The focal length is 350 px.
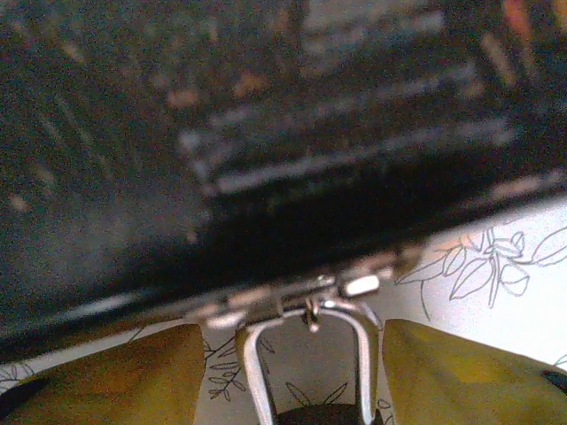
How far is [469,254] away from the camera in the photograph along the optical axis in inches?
4.31

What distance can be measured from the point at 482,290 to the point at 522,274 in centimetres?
1.4

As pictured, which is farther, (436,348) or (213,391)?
(213,391)

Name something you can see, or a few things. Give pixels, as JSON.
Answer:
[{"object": "dark starry-night tin box", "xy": [267, 133]}]

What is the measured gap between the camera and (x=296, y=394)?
0.332ft

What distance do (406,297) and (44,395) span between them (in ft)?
0.304

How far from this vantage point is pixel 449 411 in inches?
2.15

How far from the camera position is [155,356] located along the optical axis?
73 millimetres

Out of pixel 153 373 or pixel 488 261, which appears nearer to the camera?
pixel 153 373

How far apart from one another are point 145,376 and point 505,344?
101 millimetres

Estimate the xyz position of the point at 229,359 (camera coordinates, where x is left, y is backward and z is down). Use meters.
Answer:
(0.017, -0.103, 0.044)

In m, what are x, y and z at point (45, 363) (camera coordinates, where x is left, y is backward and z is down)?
(0.073, -0.103, 0.045)

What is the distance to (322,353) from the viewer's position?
0.103 metres

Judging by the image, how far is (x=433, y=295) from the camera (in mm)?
107

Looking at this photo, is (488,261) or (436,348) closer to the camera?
(436,348)

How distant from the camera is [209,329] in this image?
10.5 centimetres

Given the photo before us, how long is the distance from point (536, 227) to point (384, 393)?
0.072 m

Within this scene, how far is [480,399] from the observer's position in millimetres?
57
